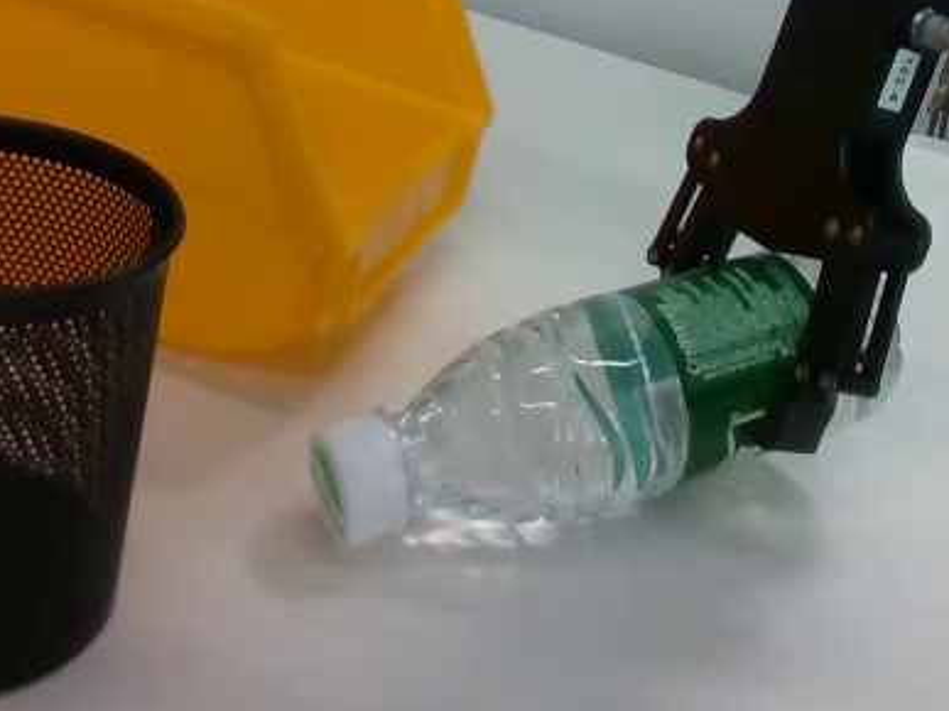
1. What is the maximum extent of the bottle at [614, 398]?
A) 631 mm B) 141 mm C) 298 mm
B
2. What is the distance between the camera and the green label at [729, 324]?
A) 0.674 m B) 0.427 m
B
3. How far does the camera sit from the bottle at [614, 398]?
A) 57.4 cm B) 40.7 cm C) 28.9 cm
B
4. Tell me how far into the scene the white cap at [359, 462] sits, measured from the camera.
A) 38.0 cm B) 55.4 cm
A
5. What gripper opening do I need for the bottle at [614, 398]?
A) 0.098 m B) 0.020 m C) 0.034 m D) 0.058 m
D
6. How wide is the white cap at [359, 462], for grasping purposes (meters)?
0.022 m.
